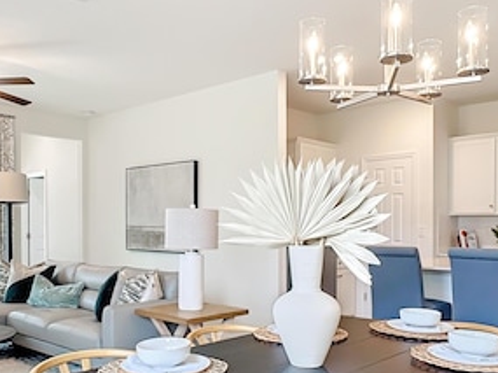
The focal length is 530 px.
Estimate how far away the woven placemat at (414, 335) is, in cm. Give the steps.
Edges: (369, 329), (448, 331)
Real size ≈ 31.8 cm
Size in pixels = sqrt((448 - 369)^2 + (331 - 329)^2) = 79 px
Depth = focal length * real size / size in pixels = 530 * 31.8 / 79 = 213.3 cm
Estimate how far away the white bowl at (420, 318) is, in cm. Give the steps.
Edges: (399, 318), (441, 318)
Real size ≈ 18.1 cm
Size in pixels = 441 - 399 = 42 px
Depth = focal length * real size / size in pixels = 530 * 18.1 / 42 = 228.4 cm
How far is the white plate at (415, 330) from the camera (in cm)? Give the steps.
Edges: (381, 324), (452, 326)
Real size ≈ 29.8 cm
Size in pixels = sqrt((452 - 381)^2 + (326 - 324)^2) = 71 px
Depth = focal length * real size / size in pixels = 530 * 29.8 / 71 = 222.5 cm
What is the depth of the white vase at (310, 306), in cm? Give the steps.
Edges: (306, 244), (306, 369)
Real size ≈ 38.9 cm
Size in pixels = 369 - 244 = 125 px
Depth = focal length * real size / size in pixels = 530 * 38.9 / 125 = 164.9 cm
